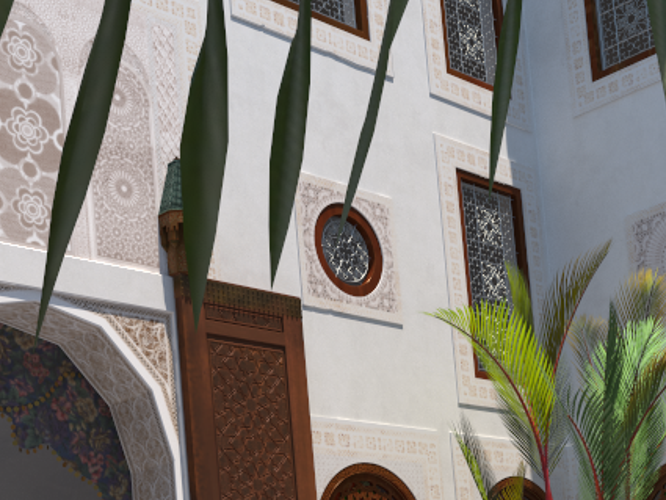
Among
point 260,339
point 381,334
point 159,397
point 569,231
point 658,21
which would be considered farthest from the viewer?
point 569,231

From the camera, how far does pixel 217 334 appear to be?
512 cm

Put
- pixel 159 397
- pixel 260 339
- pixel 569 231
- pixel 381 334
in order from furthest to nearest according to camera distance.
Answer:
pixel 569 231, pixel 381 334, pixel 260 339, pixel 159 397

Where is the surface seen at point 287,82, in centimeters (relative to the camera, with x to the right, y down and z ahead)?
(-3, -13, 119)

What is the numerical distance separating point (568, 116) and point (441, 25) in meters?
0.75

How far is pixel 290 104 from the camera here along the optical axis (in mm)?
1181

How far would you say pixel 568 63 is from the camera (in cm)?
693

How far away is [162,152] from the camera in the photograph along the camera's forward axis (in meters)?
5.28

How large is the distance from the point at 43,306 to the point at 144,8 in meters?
4.62

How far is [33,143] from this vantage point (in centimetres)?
491

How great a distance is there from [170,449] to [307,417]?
0.63m

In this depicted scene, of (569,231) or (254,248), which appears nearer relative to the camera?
(254,248)

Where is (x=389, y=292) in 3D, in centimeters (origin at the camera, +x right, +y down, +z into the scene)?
(24, 18, 593)

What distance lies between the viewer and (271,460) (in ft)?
16.8

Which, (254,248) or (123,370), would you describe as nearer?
(123,370)

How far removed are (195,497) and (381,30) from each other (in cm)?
246

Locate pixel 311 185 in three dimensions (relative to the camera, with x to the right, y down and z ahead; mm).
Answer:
(-83, -245, 5779)

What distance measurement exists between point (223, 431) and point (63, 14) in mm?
1518

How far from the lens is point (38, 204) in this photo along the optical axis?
15.9ft

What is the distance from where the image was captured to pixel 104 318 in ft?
16.0

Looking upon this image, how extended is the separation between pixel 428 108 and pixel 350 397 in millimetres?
1522

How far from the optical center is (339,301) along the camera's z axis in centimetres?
570

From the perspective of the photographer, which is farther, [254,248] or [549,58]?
[549,58]
